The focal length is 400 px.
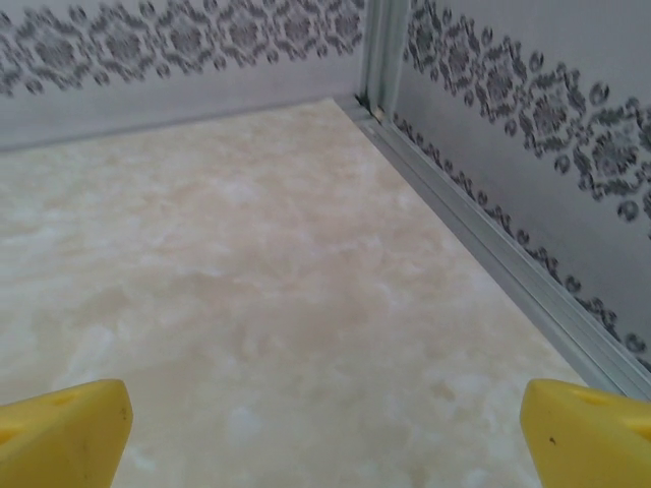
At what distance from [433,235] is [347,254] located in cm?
7.2

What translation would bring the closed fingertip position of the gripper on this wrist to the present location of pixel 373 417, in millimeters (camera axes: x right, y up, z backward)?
(24, -53, -114)

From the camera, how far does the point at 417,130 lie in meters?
0.477

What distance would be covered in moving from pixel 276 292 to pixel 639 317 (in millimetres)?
252

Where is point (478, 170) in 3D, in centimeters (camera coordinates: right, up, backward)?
(15.1, 7.7, -39.3)

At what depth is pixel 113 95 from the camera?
41.2 cm

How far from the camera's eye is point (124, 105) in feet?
1.379

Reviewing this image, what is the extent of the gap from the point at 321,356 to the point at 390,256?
9.3cm

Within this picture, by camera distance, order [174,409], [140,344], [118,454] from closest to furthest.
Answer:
[118,454]
[174,409]
[140,344]

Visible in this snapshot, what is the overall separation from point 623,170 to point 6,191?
458 mm

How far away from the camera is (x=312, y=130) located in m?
0.403

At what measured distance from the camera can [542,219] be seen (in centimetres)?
33.7

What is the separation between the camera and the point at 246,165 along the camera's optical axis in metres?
0.354

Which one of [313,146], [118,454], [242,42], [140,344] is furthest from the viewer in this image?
[242,42]

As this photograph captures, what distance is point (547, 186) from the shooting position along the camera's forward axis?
1.080 feet

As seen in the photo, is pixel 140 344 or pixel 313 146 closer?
pixel 140 344

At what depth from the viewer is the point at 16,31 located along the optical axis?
0.356 m

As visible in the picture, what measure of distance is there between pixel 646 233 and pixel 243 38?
16.08 inches

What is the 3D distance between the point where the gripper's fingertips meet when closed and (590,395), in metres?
0.054

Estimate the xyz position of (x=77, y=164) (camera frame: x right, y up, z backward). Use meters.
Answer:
(-0.213, 0.072, -0.340)

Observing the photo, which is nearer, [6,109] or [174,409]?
[174,409]

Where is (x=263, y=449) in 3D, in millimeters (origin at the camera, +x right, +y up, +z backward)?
(-30, -98, -193)

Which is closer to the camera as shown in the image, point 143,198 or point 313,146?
point 143,198

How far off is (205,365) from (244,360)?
21 millimetres

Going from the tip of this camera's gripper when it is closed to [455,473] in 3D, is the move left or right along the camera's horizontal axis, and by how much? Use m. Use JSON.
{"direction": "right", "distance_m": 0.062}

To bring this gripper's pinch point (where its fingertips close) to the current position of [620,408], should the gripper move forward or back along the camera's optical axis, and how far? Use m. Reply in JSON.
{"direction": "back", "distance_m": 0.020}

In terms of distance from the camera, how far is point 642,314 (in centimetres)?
27.6
